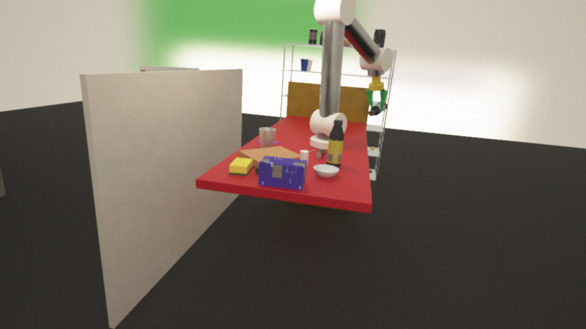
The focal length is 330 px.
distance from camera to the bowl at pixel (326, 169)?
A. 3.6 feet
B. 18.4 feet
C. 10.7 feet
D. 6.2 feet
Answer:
A
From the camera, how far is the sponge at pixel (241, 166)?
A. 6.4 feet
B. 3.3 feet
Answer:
B
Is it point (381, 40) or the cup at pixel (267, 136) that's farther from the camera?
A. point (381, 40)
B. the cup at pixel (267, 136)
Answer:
A
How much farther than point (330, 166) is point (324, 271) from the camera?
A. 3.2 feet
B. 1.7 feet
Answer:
B
